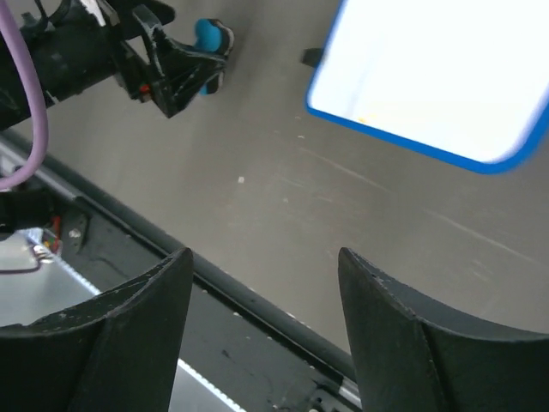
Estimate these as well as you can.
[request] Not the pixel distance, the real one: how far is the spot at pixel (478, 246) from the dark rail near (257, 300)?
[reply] roughly 25.0 centimeters
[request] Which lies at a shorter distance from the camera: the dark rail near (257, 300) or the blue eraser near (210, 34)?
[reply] the blue eraser
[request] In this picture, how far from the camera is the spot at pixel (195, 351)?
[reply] Estimated at 46.5 centimeters.
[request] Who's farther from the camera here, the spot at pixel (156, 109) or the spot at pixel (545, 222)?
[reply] The more distant is the spot at pixel (156, 109).
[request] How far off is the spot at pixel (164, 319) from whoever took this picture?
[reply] It's 10.7 centimeters away.
